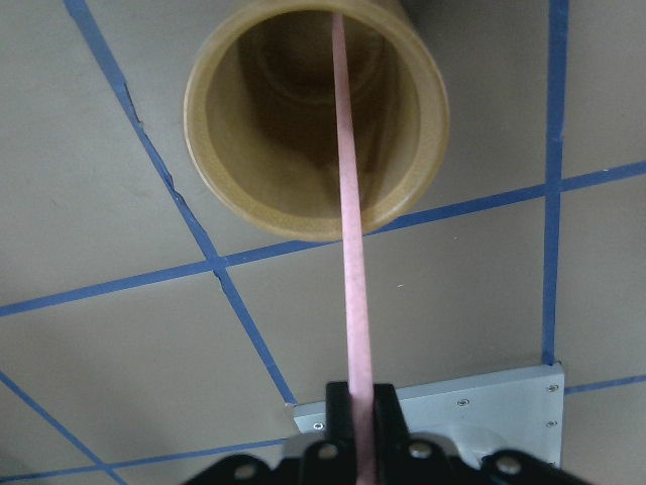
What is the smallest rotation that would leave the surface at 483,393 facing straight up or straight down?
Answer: About 2°.
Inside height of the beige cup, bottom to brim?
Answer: About 5 inches.
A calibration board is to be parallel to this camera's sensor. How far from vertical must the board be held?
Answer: About 52°.
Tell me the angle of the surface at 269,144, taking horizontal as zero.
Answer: About 89°.
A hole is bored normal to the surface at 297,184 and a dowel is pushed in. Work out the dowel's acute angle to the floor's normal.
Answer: About 90°.
